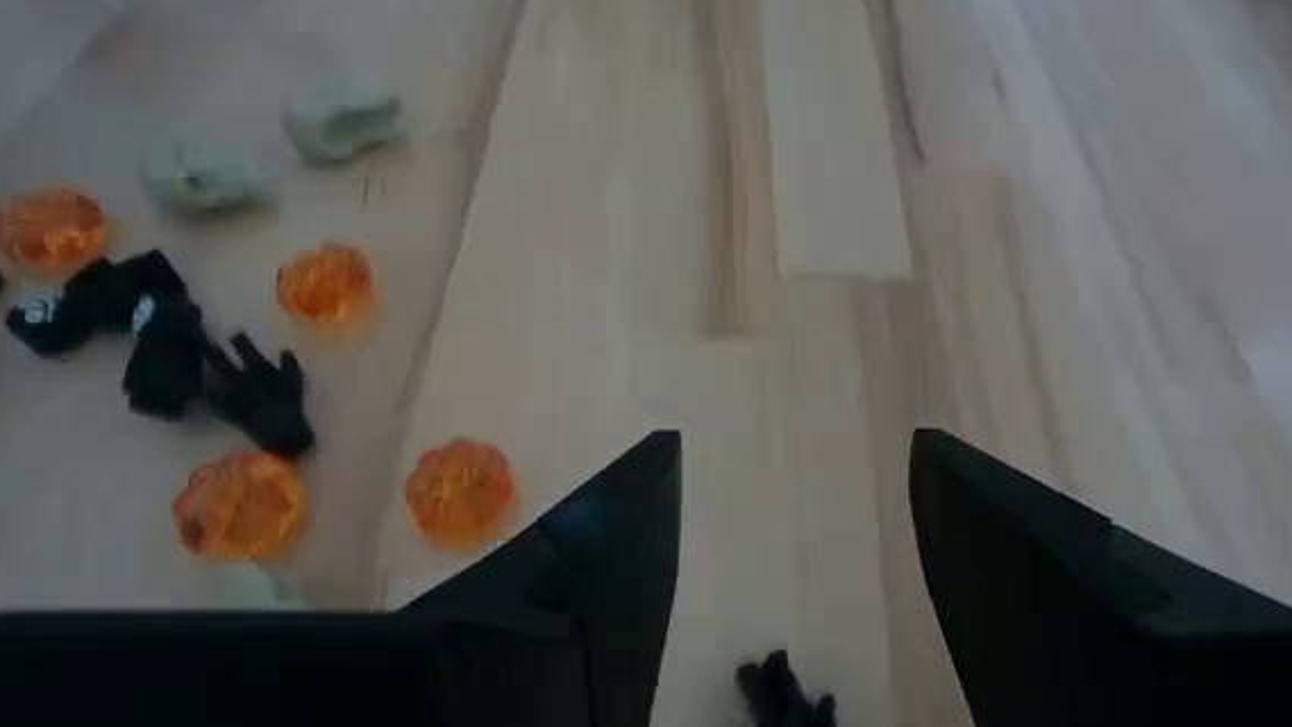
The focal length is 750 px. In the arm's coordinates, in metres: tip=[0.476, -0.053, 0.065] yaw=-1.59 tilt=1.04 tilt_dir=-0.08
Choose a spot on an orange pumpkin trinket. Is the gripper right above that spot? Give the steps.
Orange pumpkin trinket: at (51, 228)
Where the gripper would land: (730, 613)
Offset right in the image ≈ -0.181 m
Offset up in the image ≈ 0.088 m
Image right, in the arm's axes = (cos(yaw), sin(yaw)) = (cos(-1.59), sin(-1.59)) = (-0.019, -1.000)
Image up, in the arm's axes = (-sin(yaw), cos(yaw)) = (1.000, -0.019)
Move = offset right · image right + offset up · image up = -0.181 · (-0.019, -1.000) + 0.088 · (1.000, -0.019) = (0.091, 0.179) m
Target = tip + move = (0.476, -0.053) + (0.091, 0.179) = (0.567, 0.126) m
Length of the move = √(0.091² + 0.179²) = 0.201 m
Lined up (within 0.02 m)? 0.201 ≥ 0.02, so no
